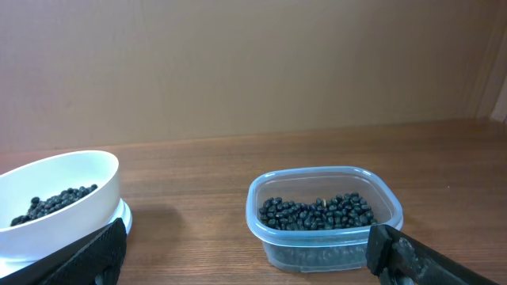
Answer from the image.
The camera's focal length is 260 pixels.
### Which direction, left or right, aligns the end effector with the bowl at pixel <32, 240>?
left

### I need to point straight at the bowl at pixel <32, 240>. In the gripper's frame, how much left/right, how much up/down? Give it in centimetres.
left: 21.7 / down: 12.3

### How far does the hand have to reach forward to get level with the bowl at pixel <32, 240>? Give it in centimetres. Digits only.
11.6

